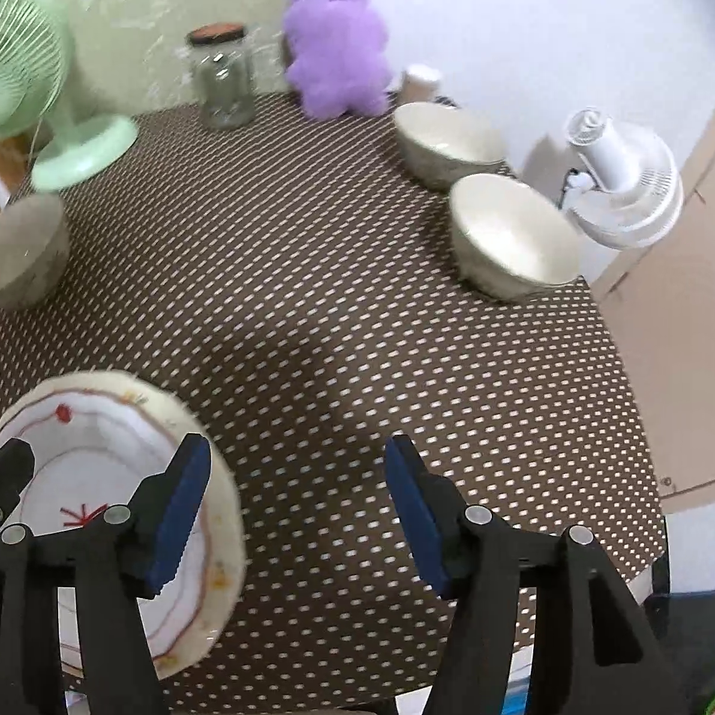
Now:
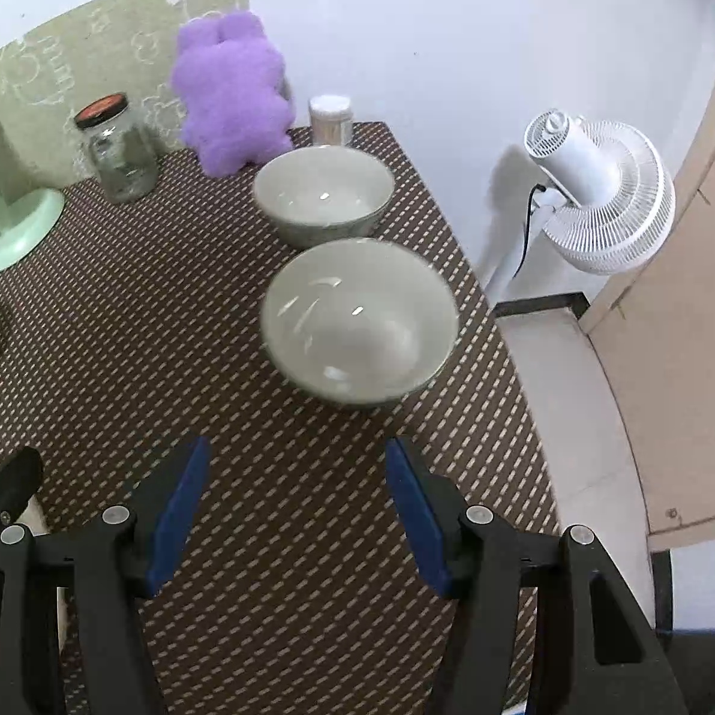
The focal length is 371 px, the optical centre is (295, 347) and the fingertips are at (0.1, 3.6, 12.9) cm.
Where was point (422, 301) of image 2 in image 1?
[547, 230]
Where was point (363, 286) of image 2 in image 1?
[498, 215]
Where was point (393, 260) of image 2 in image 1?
[526, 196]
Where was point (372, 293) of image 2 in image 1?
[504, 221]
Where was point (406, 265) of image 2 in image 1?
[533, 202]
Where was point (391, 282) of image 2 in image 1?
[523, 214]
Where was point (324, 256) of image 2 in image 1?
[469, 186]
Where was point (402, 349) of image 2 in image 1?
[527, 271]
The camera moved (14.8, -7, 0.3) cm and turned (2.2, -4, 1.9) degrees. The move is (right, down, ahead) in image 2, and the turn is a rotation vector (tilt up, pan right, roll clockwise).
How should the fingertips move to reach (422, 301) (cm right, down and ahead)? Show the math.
Match in image 1: (547, 230)
Lens distortion: too large to triangulate
Depth ≈ 24.5 cm
Right of the camera ≈ 8.8 cm
Down from the camera ≈ -3.2 cm
From the fingertips = (right, down, depth) - fingertips = (8.8, -3.2, 24.5) - (0.1, 3.6, 12.9) = (8.7, -6.8, 11.6) cm
Between the fingers? no
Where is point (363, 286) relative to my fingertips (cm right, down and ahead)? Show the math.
Match in image 1: (498, 215)
Lens distortion: too large to triangulate
Depth ≈ 26.9 cm
Right of the camera = (x - centre x) × depth / focal length = (363 - 295) × 26.9 / 371 = 4.9 cm
Down from the camera = (y - centre y) × depth / focal length = (286 - 347) × 26.9 / 371 = -4.4 cm
From the fingertips = (right, down, depth) - fingertips = (4.9, -4.4, 26.9) - (0.1, 3.6, 12.9) = (4.8, -8.0, 14.0) cm
Between the fingers? no
